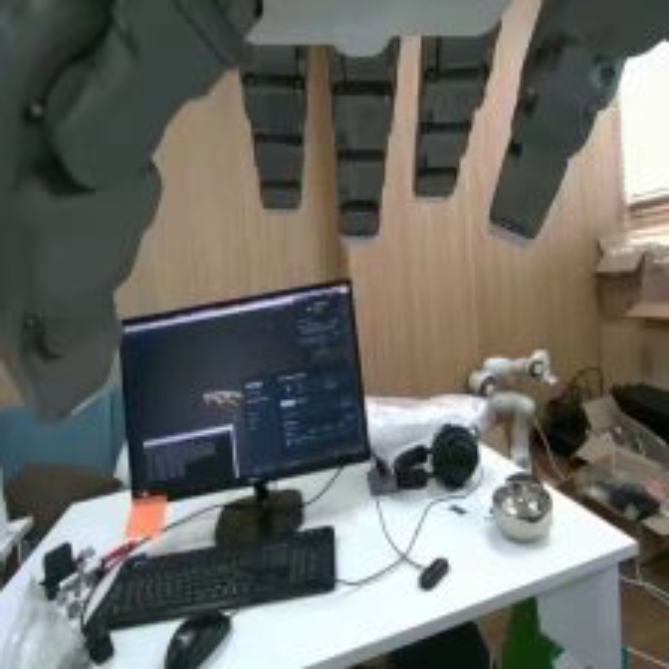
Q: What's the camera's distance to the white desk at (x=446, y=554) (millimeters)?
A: 766 mm
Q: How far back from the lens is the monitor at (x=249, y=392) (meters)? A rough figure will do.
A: 0.93 m
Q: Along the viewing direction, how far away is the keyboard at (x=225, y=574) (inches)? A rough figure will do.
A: 30 in
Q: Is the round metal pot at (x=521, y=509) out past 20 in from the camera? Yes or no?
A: yes
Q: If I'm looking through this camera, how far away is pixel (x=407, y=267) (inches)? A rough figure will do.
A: 100 in
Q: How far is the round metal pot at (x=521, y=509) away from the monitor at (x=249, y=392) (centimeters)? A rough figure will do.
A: 59 cm
